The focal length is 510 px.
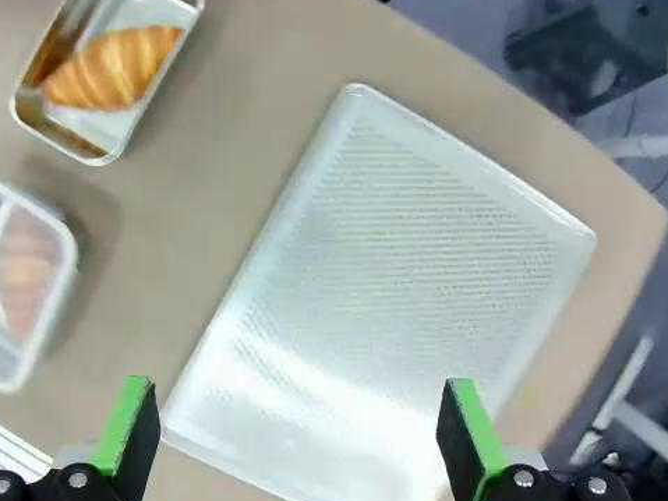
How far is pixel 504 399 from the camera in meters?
0.513

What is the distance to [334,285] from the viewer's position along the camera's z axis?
1.589 feet

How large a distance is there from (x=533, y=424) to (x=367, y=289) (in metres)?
0.259

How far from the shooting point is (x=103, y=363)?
476mm

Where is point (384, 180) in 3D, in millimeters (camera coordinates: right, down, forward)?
(48, -66, 474)

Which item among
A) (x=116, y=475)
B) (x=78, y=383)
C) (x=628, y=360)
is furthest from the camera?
(x=628, y=360)

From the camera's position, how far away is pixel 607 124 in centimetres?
138.0

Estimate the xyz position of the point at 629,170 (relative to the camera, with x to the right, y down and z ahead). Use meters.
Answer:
(0.952, -0.248, 1.419)

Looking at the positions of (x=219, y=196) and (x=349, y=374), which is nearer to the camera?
(x=219, y=196)

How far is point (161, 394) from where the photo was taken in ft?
1.595

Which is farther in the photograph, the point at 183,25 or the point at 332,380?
the point at 332,380

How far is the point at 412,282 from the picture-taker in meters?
0.490

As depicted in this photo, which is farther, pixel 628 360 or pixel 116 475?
pixel 628 360

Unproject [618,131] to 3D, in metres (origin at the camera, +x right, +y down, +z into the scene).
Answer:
(0.899, -0.364, 1.387)

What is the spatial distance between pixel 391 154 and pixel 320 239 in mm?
105

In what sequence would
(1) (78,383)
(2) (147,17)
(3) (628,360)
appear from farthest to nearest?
1. (3) (628,360)
2. (1) (78,383)
3. (2) (147,17)

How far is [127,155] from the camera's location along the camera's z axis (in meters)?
0.450

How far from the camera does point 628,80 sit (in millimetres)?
1076

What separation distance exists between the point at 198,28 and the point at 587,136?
131.3 centimetres

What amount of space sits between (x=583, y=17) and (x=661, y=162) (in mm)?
731

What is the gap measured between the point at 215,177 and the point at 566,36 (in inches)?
40.27

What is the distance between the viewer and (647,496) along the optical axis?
1571mm

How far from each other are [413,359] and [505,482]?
16.50 inches
